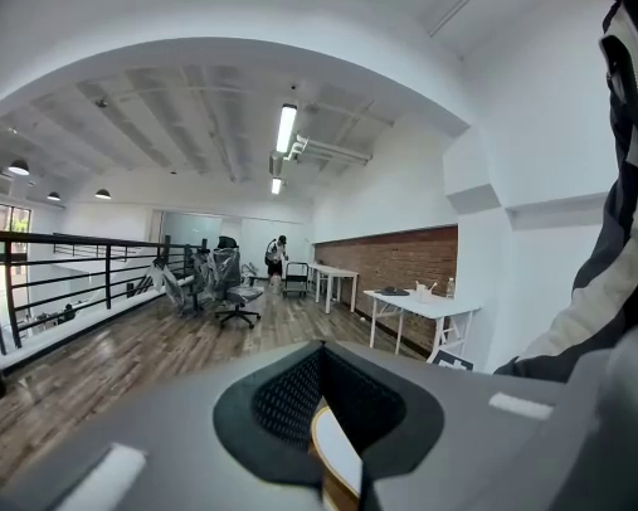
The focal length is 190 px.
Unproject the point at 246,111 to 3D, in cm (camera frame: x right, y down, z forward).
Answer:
(-128.3, -252.1, 271.6)

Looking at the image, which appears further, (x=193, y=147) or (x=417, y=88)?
(x=193, y=147)

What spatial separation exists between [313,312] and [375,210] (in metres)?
2.067

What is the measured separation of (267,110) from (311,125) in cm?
80.5

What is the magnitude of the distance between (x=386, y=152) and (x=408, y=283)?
1.928 m

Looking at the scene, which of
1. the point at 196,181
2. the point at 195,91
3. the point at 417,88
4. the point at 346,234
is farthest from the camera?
the point at 196,181

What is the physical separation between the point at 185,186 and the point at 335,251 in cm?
488.2

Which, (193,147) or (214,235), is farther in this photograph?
(214,235)

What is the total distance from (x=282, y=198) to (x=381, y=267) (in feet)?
12.951

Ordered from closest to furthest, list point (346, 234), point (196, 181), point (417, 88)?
point (417, 88)
point (346, 234)
point (196, 181)

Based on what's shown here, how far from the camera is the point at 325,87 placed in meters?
2.064

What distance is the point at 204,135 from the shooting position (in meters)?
3.441

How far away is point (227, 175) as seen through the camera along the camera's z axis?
203.87 inches

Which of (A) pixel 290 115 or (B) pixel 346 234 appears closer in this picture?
(A) pixel 290 115

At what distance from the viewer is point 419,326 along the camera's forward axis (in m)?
1.984

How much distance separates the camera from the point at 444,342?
1.074 m

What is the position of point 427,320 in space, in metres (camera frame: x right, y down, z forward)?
(1.200, 0.728, 1.893)

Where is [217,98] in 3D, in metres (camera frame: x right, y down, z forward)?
(-1.671, -2.554, 2.332)

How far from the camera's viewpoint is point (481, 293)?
1.172 metres

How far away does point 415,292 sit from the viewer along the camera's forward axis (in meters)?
1.661

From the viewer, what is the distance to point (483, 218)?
3.877 ft

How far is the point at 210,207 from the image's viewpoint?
514.9cm

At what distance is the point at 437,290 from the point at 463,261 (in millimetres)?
557
